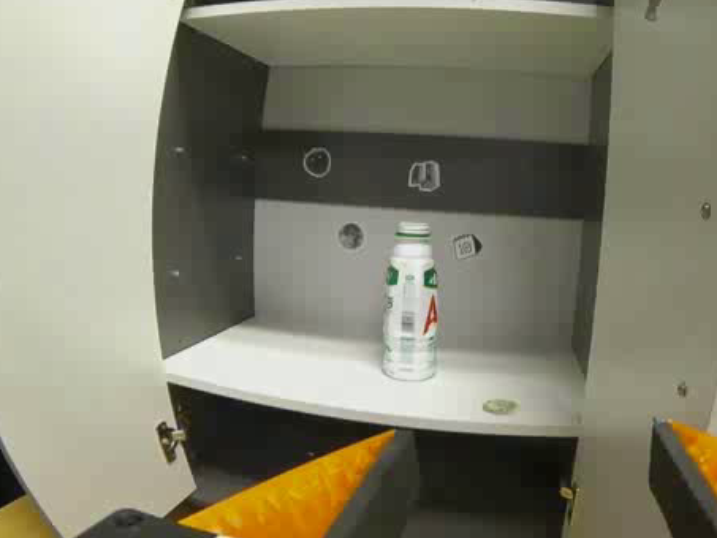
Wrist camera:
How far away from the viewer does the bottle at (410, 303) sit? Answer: 575 millimetres
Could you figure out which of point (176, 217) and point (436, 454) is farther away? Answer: Point (436, 454)
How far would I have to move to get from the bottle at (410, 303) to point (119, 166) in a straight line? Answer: 356 millimetres
